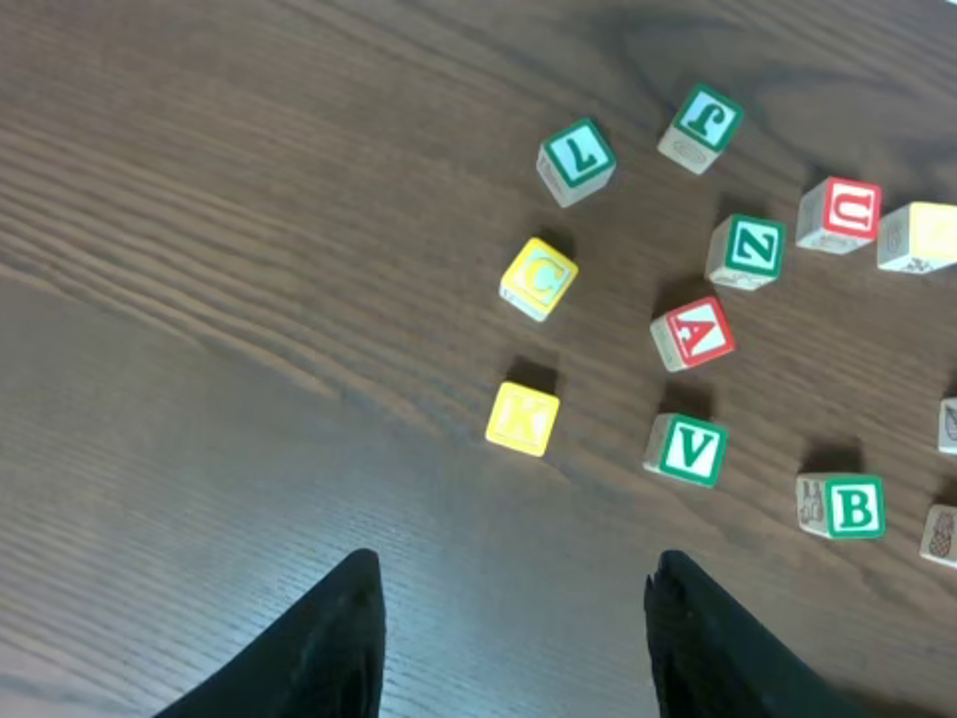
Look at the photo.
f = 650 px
Prompt: What is the Euclidean distance from the gripper fingertips to the green-edged cube at <686, 439>?
Response: about 24.4 cm

Prompt: Which way should the end effector shift to line up with the wooden cube at <708, 120>, left or right?
Response: right

Prompt: How far does the red-faced cube at <694, 340> sit from the gripper fingertips?
Response: about 25.5 cm

Prompt: What left/right and up/down correction puts the block at <575, 156> dead ahead of the jaws?
Response: 3.3 cm right and 1.9 cm up

